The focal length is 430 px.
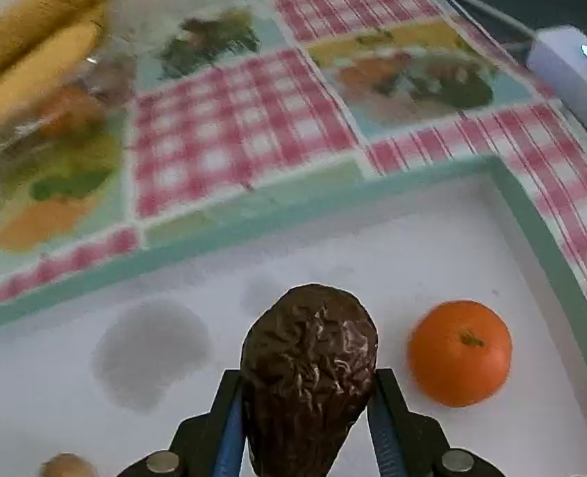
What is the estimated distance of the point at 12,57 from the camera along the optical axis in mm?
242

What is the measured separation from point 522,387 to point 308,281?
0.338ft

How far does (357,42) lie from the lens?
281mm

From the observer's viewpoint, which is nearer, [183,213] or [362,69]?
[183,213]

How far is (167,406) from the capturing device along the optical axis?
16.6cm

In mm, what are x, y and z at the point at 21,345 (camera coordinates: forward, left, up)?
(190, 147, -55)

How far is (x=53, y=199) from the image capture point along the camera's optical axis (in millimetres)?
239

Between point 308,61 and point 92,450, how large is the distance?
0.867 feet

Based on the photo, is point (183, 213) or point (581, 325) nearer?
point (581, 325)

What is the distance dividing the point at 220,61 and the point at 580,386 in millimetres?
298

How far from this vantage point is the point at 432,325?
141mm

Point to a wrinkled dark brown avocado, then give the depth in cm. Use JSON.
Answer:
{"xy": [308, 386], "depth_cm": 9.6}

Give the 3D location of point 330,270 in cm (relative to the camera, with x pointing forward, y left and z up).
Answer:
(18.7, -1.6, -1.4)

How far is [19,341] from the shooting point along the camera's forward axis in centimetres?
19.2

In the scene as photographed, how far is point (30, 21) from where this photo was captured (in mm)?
225

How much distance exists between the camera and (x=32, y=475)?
0.15m

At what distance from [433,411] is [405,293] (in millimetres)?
51

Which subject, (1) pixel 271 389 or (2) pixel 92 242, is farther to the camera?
(2) pixel 92 242

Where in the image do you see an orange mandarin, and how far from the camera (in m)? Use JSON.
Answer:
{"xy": [460, 353], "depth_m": 0.131}
